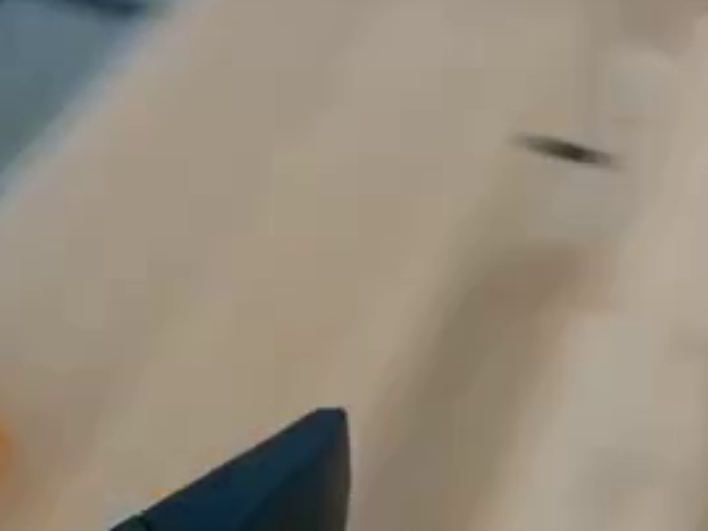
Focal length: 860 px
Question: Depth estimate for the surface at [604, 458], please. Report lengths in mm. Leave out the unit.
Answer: 425

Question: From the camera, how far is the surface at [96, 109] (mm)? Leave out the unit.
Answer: 406

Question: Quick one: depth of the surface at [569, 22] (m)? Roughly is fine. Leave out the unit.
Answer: 0.39

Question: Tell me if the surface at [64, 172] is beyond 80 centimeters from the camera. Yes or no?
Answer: no

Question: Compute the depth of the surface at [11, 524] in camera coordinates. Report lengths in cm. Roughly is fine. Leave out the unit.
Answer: 30

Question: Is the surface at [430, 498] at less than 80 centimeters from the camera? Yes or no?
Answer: yes

